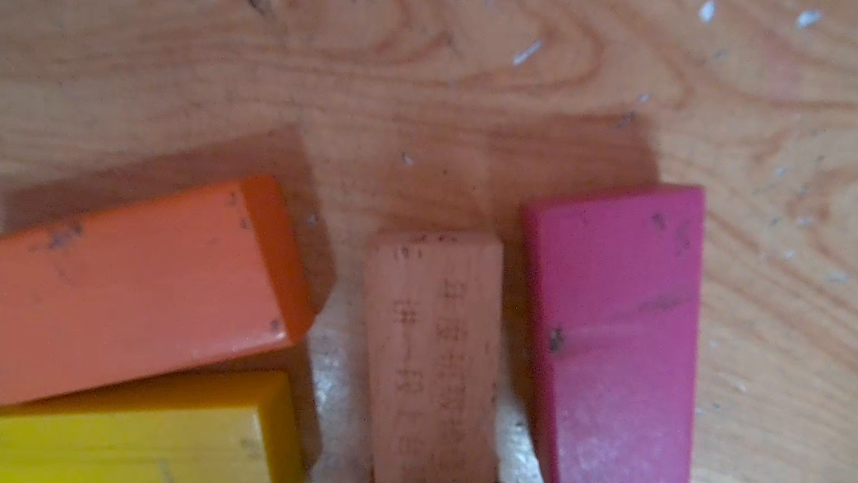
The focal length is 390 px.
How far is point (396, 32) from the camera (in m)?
0.071
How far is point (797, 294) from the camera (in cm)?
8.3
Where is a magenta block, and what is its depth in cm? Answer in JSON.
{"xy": [616, 348], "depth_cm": 7.2}
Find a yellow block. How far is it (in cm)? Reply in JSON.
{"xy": [135, 455], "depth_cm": 7.8}
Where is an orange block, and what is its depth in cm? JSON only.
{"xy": [118, 287], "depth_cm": 6.9}
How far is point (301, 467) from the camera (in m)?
0.093
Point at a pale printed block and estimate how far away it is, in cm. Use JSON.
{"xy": [432, 365], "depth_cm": 7.5}
